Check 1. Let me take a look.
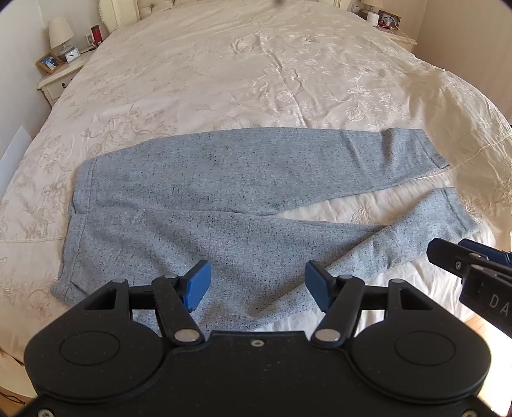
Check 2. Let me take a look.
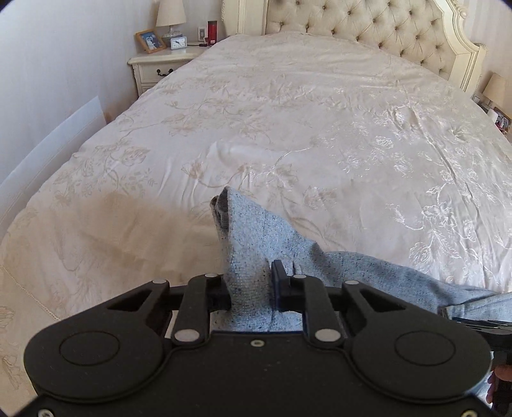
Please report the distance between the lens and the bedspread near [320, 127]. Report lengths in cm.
~51.3cm
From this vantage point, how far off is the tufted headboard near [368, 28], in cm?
~110.1cm
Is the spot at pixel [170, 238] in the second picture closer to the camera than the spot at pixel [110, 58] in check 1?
yep
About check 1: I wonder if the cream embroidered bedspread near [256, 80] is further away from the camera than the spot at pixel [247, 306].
yep
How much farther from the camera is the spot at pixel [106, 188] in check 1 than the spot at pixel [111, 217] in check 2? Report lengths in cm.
8.6cm
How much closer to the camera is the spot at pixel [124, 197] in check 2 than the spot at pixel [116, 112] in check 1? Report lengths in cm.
20.9cm
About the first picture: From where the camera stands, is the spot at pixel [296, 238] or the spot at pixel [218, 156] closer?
the spot at pixel [296, 238]
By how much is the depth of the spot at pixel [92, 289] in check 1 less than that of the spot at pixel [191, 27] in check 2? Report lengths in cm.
102.2cm
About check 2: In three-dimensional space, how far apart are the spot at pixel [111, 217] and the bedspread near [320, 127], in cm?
~45.9cm
